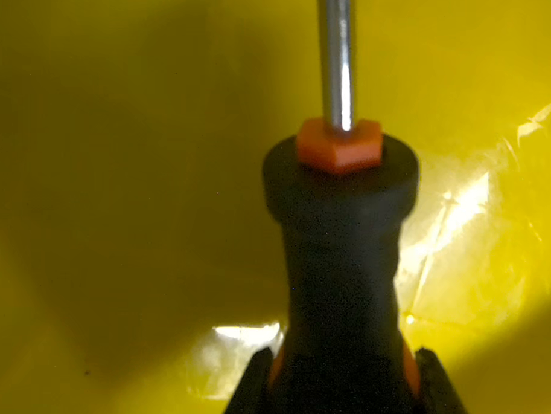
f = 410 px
How far away from the viewer does the spot at pixel x=218, y=143 sit, in meters? Answer in a sentence.
It's about 0.104m away.
Let me know the depth of the spot at pixel x=302, y=338. Measure in meters. Tell me briefly.
Roughly 0.073m.
Depth-wise, which is further back, the spot at pixel x=85, y=373 or the spot at pixel x=516, y=84? Answer in a sentence.
The spot at pixel x=85, y=373, it's more distant.
Find the depth of the spot at pixel x=510, y=405. Measure in meters. Tell me briefly.
0.123m or so.
